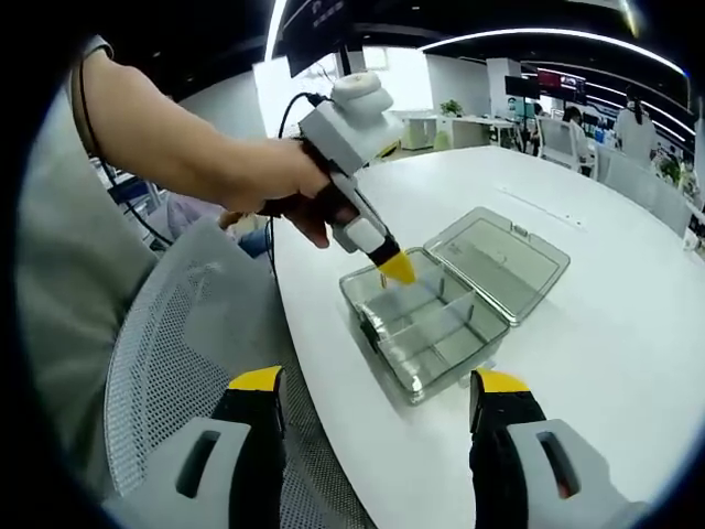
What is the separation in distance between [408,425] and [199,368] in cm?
19.9

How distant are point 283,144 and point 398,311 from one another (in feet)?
0.728

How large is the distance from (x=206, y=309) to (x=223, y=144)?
179 millimetres

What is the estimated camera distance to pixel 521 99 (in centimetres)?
240.7

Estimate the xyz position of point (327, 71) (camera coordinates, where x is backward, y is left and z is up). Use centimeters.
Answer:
(-292.8, 74.2, 345.4)

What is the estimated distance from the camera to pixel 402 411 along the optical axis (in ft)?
0.607

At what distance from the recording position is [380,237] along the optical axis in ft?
0.624

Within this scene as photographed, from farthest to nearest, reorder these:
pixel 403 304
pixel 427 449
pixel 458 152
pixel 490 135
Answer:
pixel 490 135 → pixel 458 152 → pixel 403 304 → pixel 427 449

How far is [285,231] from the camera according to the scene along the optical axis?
516mm

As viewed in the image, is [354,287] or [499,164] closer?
[354,287]

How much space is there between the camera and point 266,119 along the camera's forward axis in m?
3.079

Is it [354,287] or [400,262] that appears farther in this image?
[354,287]

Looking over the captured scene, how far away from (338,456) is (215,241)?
0.312 metres

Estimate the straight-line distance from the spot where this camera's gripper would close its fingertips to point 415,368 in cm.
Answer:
10.8

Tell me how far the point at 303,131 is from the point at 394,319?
22.2 cm

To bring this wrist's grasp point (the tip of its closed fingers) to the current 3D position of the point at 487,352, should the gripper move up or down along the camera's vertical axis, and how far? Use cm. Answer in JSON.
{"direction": "down", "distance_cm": 2.1}

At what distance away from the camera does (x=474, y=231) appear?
0.301 m

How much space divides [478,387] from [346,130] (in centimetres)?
17.9

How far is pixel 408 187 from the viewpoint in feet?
2.024

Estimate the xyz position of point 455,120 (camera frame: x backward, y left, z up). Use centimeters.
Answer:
(-306.0, -140.0, 241.2)

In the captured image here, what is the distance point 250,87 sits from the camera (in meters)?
2.631

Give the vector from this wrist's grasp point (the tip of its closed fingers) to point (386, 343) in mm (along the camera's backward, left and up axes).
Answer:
(-69, -3, -11)

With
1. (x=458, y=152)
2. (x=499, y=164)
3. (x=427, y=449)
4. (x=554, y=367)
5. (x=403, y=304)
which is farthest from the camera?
(x=458, y=152)

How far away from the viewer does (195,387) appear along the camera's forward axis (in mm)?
138

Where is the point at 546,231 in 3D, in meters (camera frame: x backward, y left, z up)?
(-0.363, -0.355, 0.072)

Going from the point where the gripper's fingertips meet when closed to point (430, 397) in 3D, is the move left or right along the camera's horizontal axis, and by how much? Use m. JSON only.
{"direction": "right", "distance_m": 0.046}

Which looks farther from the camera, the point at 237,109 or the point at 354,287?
the point at 237,109
